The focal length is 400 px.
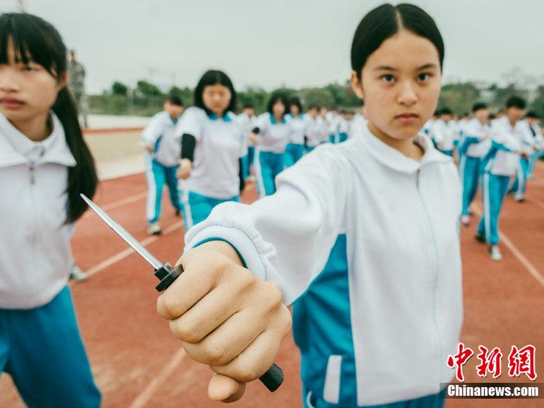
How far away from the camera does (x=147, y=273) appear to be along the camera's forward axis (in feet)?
14.2

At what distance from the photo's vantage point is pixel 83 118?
14306 mm

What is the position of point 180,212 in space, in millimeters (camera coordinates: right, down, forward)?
(-1592, 150, 6971)

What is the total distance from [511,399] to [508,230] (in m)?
4.66

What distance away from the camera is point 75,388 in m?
1.62

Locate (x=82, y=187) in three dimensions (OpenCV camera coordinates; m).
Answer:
(-0.82, -0.07, 1.74)

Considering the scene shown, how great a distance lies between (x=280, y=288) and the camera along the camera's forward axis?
2.51 ft

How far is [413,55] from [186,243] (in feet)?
2.76

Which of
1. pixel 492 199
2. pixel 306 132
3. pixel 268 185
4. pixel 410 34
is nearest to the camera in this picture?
pixel 410 34

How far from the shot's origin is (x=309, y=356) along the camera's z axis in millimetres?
1310

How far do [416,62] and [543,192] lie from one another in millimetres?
11264

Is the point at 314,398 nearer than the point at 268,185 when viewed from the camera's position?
Yes

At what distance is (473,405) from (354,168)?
203 centimetres

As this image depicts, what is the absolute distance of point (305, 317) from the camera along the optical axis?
4.42 ft

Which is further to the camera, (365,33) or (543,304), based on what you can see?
(543,304)

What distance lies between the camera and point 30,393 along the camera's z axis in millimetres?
1605

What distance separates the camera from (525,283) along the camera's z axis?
430cm

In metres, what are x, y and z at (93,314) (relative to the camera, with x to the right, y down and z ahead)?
(-1.49, 0.93, 3.35)

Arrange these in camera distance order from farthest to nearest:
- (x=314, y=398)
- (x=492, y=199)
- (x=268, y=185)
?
(x=268, y=185) → (x=492, y=199) → (x=314, y=398)

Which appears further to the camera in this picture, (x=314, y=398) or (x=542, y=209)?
(x=542, y=209)

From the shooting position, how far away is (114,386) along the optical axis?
2.50 metres

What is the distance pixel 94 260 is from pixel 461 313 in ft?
13.9

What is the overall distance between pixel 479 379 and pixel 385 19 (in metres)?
2.55
